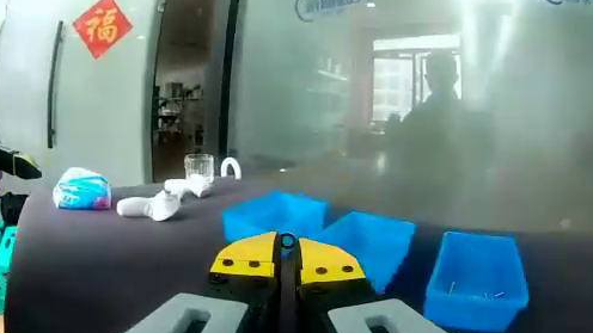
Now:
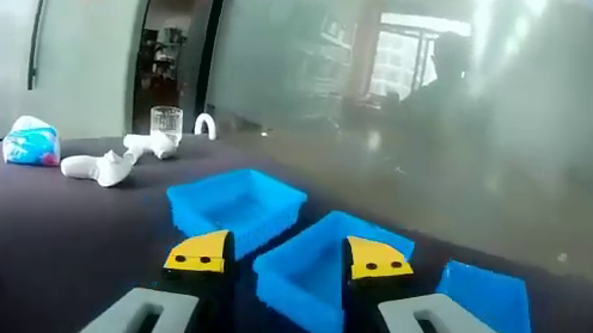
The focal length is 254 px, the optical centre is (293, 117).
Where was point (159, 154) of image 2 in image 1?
[199, 193]
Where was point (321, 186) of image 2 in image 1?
[339, 202]
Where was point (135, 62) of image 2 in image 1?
[150, 117]
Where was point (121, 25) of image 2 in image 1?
[133, 83]
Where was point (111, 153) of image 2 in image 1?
[163, 192]
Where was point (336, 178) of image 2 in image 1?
[351, 193]
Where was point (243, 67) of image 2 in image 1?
[258, 112]
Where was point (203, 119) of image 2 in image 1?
[228, 163]
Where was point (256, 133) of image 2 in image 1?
[275, 170]
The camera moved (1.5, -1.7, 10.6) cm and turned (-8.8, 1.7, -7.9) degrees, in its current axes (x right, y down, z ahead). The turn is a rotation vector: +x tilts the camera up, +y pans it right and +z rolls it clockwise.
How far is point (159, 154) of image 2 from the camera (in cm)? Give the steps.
In image 1: (199, 193)
Lens distortion: too large to triangulate
Estimated depth: about 47.3 cm
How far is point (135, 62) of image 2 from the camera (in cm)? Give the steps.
In image 1: (150, 117)
Lens distortion: too large to triangulate
Estimated depth: about 135.4 cm
